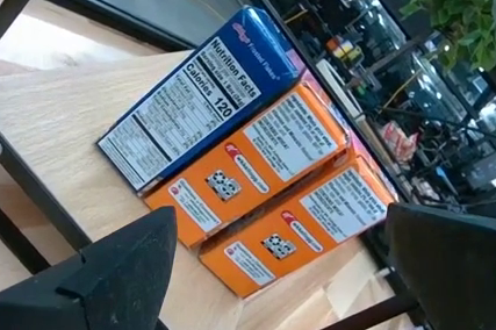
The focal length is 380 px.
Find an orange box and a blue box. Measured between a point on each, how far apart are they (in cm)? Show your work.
Orange box: at (293, 137), depth ~ 18.4 cm
Blue box: at (236, 73), depth ~ 17.8 cm
Gap across the image ~ 4.1 cm
Depth gap = 18.4 - 17.8 = 0.6 cm
Distance = sqrt(gap across the image**2 + depth gap**2) = sqrt(4.1**2 + 0.6**2) = 4.1 cm
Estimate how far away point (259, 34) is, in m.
0.170
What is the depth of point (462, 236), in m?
0.074
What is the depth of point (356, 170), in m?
0.187
